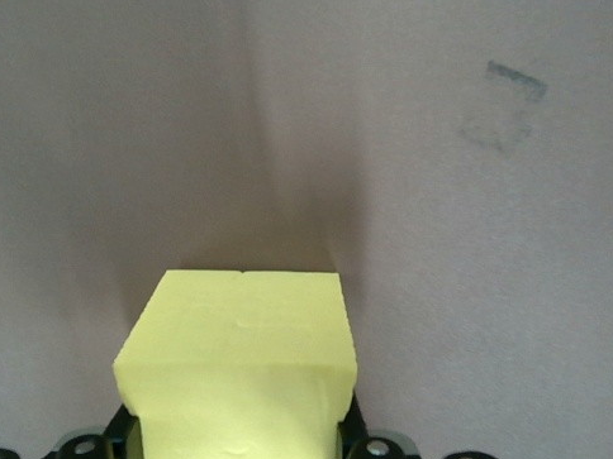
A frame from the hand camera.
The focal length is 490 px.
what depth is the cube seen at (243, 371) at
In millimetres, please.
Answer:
approximately 121 mm
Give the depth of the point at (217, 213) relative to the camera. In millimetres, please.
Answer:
approximately 173 mm
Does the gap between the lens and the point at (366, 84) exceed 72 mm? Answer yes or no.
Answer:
yes
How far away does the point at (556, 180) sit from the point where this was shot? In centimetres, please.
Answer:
approximately 16 cm
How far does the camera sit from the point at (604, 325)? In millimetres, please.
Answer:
approximately 175 mm
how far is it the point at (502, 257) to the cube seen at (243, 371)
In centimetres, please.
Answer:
approximately 10 cm
